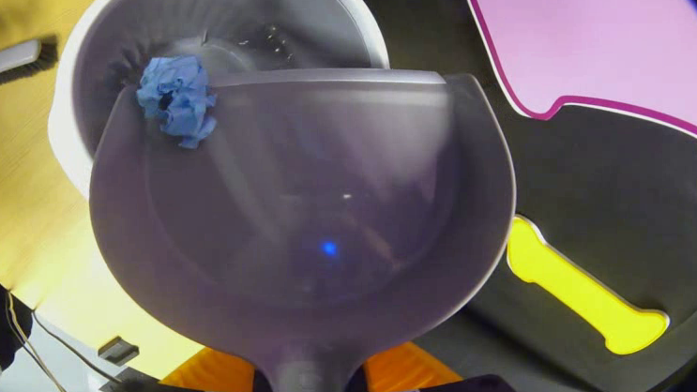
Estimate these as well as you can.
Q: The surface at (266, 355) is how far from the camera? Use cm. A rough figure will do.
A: 10 cm, roughly.
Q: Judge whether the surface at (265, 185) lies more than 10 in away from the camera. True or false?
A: False.
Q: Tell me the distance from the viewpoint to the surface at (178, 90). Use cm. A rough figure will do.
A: Close to 13 cm.
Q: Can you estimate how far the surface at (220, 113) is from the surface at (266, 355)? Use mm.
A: approx 145 mm
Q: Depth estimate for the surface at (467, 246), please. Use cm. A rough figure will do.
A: 15 cm or so.
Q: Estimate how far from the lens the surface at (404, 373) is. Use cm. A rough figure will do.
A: 9 cm.
